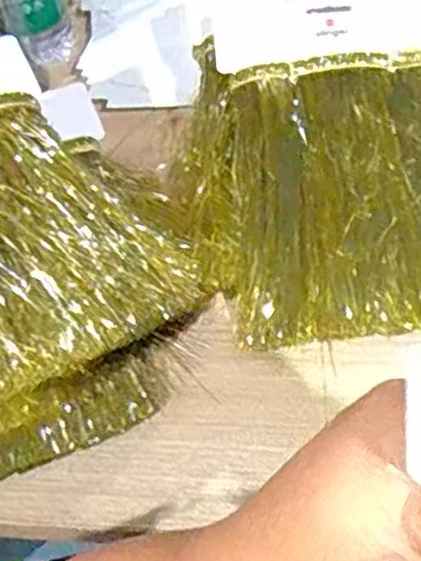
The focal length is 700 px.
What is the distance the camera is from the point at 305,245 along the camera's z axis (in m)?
0.426

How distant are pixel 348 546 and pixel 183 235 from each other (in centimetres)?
30.0

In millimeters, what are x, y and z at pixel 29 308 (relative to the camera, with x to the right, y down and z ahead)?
(-99, 15, 401)

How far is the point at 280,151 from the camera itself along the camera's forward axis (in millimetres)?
440

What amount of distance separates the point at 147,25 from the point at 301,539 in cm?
52.4

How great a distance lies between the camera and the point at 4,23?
0.554 m

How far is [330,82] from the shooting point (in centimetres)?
44.2

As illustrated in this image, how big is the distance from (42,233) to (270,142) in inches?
5.95

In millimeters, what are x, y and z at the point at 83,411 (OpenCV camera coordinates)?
(-71, 73, 410)

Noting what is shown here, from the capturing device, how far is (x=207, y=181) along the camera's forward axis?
1.505 feet

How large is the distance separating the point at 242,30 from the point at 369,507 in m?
0.380

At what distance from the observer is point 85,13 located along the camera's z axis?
65.3cm

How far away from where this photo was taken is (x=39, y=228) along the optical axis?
42.0 centimetres

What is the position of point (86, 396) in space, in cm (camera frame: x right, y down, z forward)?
(-6.9, 6.4, 41.0)

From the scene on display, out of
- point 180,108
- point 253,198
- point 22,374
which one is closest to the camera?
point 22,374

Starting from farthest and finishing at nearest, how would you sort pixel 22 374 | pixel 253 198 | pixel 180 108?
pixel 180 108 > pixel 253 198 > pixel 22 374

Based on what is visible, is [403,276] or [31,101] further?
[31,101]

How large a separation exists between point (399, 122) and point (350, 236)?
84 millimetres

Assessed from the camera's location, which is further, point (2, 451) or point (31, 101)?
point (31, 101)

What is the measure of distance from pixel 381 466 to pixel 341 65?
1.085ft

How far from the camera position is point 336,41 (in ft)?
1.526

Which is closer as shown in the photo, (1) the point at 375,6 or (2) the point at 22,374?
(2) the point at 22,374

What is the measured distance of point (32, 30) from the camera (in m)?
0.591
